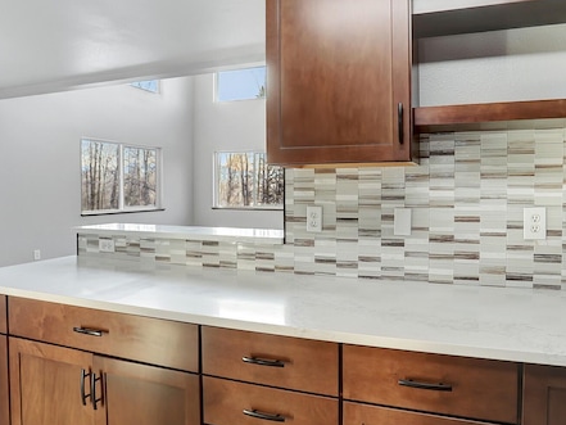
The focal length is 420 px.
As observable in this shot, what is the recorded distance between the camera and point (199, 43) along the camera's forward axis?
11.3 feet

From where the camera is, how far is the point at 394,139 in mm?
1336

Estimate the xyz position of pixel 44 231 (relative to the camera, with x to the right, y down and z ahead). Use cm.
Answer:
(-309, 23, 591)

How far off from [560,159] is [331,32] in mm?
950

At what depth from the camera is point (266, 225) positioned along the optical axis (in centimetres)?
794

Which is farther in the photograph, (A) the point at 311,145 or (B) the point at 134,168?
(B) the point at 134,168

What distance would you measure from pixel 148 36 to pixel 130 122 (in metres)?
4.02

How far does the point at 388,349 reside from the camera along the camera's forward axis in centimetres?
113

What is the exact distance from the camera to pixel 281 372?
4.16 feet

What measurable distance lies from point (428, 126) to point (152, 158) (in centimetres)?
689

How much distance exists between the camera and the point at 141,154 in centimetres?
745

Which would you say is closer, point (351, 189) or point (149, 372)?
point (149, 372)

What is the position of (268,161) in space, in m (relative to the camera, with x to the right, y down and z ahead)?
(-0.05, -0.19, 1.54)

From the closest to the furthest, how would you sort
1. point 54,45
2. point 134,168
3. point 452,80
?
point 452,80
point 54,45
point 134,168

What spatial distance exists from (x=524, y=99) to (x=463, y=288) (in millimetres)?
741

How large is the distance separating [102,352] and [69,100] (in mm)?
5449

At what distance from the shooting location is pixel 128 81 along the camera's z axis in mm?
4533

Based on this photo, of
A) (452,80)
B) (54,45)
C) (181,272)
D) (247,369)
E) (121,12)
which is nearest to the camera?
(247,369)

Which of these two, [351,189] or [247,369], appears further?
[351,189]

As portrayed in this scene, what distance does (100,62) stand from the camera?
3968mm

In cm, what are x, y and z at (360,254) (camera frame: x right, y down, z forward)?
(33, 18, 179)

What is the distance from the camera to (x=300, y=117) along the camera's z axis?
148cm

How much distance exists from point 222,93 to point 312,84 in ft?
23.4
